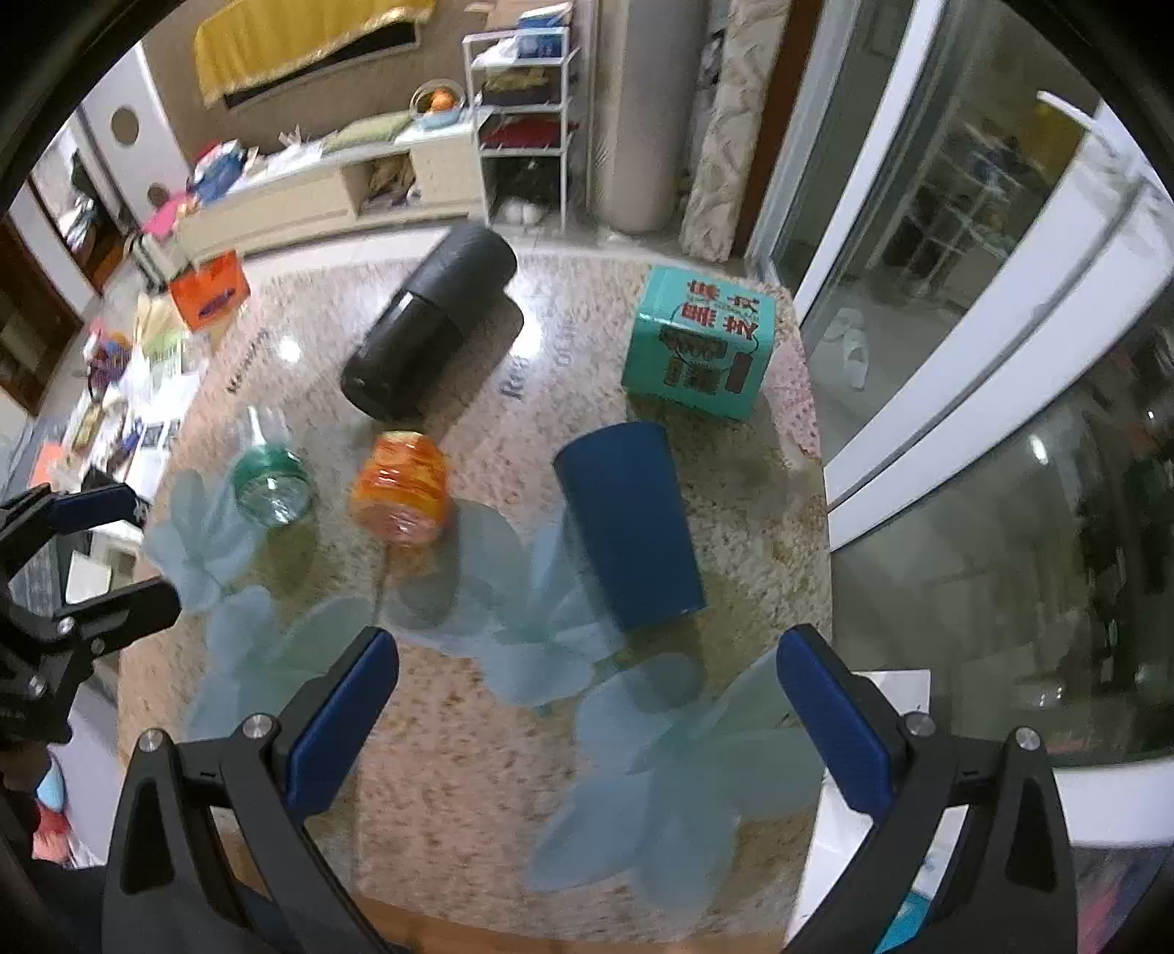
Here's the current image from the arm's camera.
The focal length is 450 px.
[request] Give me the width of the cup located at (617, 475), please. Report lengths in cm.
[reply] 6.2
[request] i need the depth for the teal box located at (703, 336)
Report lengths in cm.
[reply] 25.7
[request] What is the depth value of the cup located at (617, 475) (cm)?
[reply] 25.0
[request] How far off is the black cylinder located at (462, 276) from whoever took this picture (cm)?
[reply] 30.9
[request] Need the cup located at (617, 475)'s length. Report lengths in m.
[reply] 0.112
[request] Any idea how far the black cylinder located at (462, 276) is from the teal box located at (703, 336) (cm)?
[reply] 19.1
